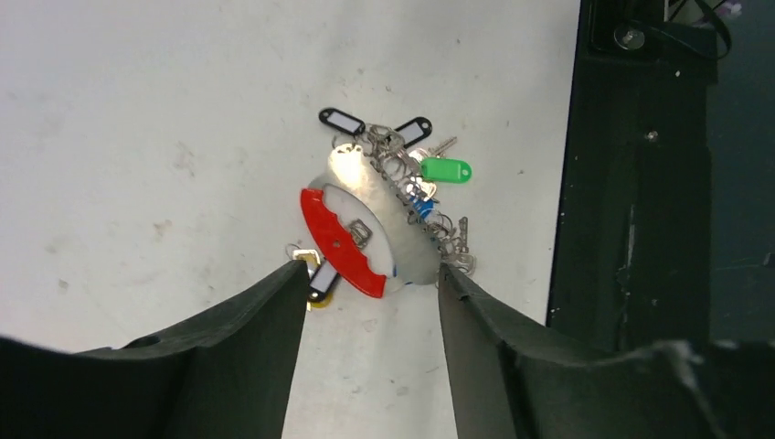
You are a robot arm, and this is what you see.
> If a spotlight sweeping sideways lit the green tag near <446, 170> first and then the black base strip, which way was it moving, right or left?
right
> If the camera were level and pointing due north, would the black base strip be toward the west or east?
east
